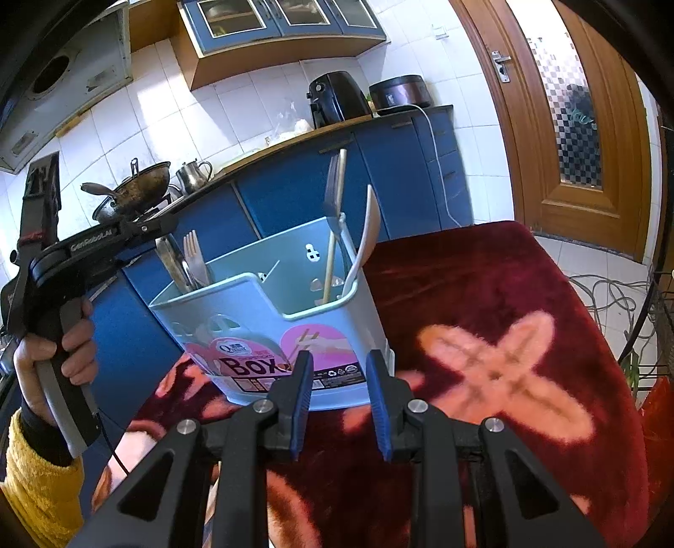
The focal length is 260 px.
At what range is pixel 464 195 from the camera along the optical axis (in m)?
1.315

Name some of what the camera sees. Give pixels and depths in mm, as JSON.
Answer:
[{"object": "red patterned cloth", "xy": [485, 287], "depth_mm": 256}, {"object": "light blue utensil box", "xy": [253, 321], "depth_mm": 164}]

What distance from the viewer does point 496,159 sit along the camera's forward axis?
42.70 inches

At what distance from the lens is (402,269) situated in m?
0.349

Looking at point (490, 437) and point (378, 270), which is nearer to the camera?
point (490, 437)

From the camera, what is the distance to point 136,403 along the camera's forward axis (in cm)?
56.0

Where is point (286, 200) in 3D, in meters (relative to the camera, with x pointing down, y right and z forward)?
(-0.275, -0.154, 0.725)

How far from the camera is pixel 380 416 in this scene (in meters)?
0.082

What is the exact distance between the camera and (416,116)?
37.37 inches

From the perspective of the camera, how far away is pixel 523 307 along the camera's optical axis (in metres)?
0.209

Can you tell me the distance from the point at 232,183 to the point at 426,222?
88.8cm

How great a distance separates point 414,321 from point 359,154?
2.561ft

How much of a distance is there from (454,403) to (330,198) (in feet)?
0.567

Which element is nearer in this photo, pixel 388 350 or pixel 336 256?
pixel 336 256

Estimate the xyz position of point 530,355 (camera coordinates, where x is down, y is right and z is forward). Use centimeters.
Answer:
(5.2, 16.1, 16.6)

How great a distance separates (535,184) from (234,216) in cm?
141.8

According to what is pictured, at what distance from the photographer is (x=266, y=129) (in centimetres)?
106.6

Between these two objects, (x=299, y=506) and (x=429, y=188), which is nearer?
(x=299, y=506)
